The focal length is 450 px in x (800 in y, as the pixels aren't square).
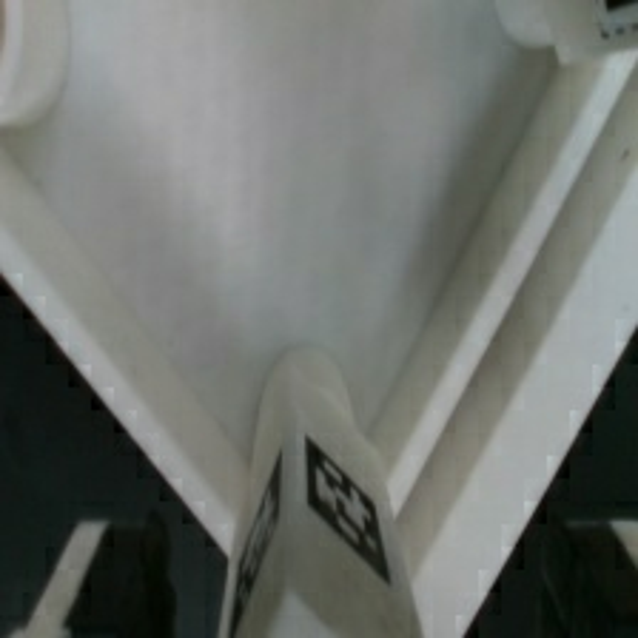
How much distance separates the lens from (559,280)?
131 mm

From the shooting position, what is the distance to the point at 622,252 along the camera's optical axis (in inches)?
5.04

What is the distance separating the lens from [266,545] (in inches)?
3.39

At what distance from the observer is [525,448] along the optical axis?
0.134 metres

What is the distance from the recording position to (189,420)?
0.142m

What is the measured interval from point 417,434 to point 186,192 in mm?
84

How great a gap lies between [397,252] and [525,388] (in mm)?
45

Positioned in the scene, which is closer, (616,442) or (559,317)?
(559,317)

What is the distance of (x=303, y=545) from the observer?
0.078 meters

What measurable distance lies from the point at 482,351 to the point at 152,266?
104mm

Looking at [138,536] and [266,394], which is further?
[266,394]

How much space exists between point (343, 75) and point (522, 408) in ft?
0.258

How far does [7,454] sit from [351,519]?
130mm

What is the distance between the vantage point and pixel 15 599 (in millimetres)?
163

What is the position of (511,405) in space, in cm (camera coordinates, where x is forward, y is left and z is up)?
(13.2, -5.5, -1.5)

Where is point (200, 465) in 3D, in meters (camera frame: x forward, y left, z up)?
(0.133, 0.036, -0.025)

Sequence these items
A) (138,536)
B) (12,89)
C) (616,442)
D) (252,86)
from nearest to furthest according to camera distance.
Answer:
(138,536), (12,89), (252,86), (616,442)

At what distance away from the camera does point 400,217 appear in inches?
5.82

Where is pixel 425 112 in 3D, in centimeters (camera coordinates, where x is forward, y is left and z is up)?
(14.4, -3.3, 3.6)

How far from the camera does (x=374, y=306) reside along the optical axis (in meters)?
0.151

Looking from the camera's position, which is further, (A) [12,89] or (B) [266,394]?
(B) [266,394]

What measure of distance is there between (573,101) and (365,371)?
77 millimetres

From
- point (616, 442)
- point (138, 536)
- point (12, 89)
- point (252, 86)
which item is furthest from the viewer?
point (616, 442)
